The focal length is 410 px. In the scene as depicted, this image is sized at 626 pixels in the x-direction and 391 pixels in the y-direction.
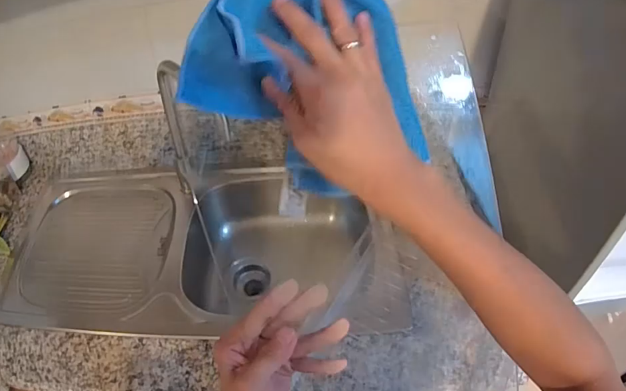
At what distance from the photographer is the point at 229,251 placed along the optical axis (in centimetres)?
90.7

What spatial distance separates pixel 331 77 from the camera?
10.25 inches

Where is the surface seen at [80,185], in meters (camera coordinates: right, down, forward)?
(-0.577, -0.029, 0.899)

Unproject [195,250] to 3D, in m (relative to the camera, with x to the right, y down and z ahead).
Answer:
(-0.251, 0.114, 0.844)

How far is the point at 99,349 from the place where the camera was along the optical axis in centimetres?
60.4

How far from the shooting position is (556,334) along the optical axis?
23.0 centimetres

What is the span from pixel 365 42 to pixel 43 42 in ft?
2.683

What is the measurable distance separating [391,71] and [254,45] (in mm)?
114

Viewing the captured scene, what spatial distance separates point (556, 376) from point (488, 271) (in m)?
0.097

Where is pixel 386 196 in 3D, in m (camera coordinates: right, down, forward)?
(0.048, 0.000, 0.266)

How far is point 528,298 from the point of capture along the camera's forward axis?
24.1cm

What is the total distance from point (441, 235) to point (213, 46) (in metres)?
0.205

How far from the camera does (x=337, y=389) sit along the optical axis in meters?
0.564

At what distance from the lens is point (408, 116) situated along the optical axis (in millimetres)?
313

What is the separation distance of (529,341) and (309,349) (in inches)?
7.14

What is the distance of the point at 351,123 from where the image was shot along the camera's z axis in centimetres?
26.3

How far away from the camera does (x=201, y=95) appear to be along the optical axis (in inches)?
10.80
